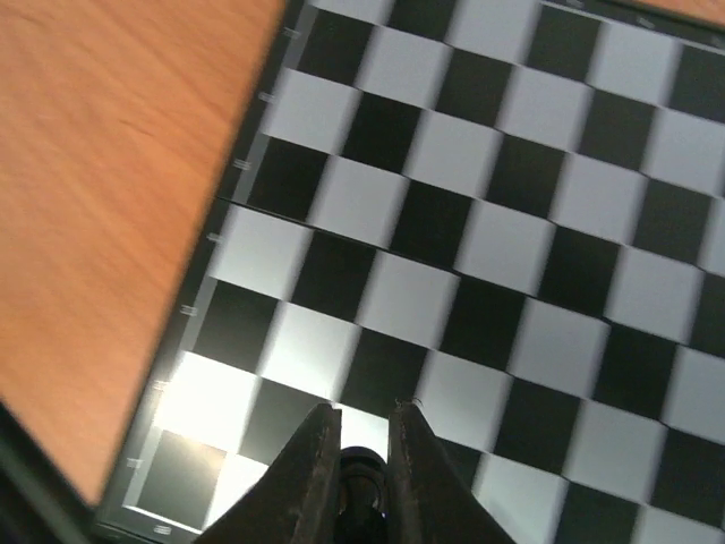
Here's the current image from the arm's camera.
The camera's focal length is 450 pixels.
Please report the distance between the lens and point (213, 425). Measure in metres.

0.176 m.

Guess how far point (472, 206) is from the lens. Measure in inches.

I'd say 7.3 in.

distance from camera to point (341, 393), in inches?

It's roughly 6.9 in from the lens.

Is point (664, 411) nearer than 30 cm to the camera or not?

yes

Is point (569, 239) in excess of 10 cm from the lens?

yes

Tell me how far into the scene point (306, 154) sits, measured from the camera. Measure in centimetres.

Looks like 18.9 cm.

